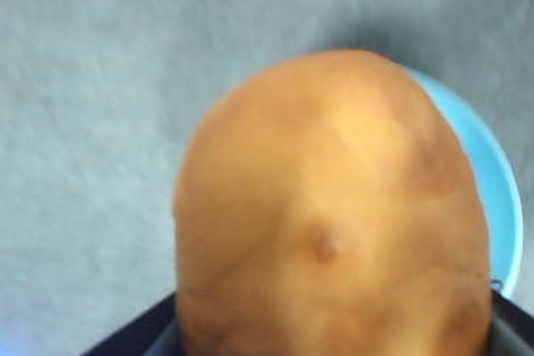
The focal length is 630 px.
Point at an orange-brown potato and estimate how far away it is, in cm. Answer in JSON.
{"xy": [333, 258], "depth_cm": 9.2}
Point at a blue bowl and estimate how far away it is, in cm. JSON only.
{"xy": [498, 189], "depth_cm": 22.2}
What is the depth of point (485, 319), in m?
0.11
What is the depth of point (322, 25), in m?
0.27
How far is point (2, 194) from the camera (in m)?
0.30
